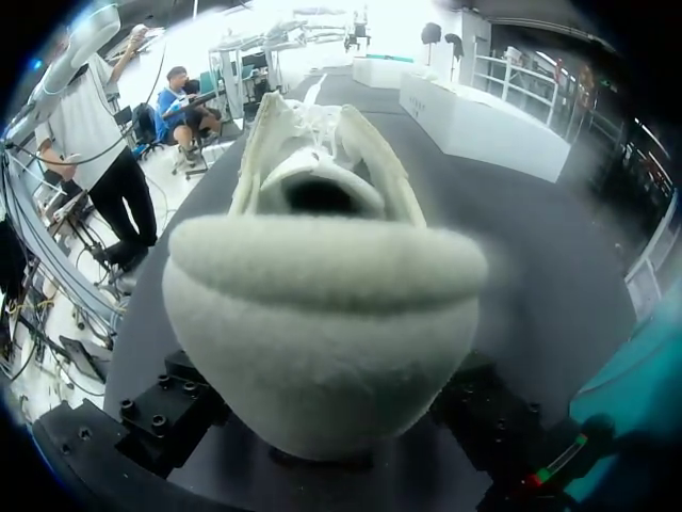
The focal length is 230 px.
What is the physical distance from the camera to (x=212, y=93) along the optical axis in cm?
146.8

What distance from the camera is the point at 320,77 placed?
1.099m

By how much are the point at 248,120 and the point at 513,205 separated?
2.449 metres

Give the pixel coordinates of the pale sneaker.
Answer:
(321, 321)

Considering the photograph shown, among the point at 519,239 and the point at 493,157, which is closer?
the point at 519,239

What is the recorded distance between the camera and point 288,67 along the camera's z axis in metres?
2.701

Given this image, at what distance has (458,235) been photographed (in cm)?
18.2

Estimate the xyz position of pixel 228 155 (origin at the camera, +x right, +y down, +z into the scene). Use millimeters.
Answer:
(-176, -170, 318)

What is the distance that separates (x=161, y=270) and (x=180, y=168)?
2705mm

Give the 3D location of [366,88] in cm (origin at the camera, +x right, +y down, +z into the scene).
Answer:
(13.0, -69.3, 72.5)

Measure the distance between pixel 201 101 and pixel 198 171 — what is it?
70.9cm

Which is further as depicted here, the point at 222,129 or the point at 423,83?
the point at 222,129

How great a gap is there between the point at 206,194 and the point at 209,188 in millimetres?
15

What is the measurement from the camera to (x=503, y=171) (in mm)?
273

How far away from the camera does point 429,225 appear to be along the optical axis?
0.626ft

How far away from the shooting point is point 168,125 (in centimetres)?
143.9

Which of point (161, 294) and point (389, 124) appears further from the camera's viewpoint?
point (389, 124)

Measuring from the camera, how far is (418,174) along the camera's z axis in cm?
24.8
